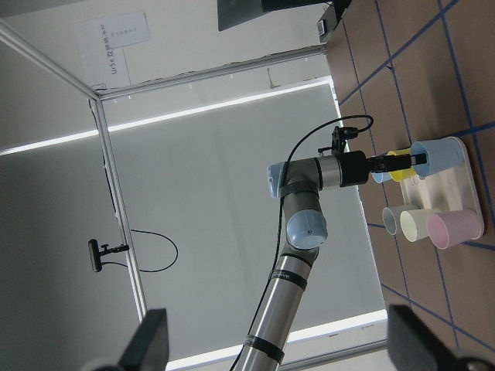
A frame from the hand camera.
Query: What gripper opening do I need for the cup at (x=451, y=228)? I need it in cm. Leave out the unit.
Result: 6.7
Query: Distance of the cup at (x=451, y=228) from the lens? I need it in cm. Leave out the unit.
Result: 72.1
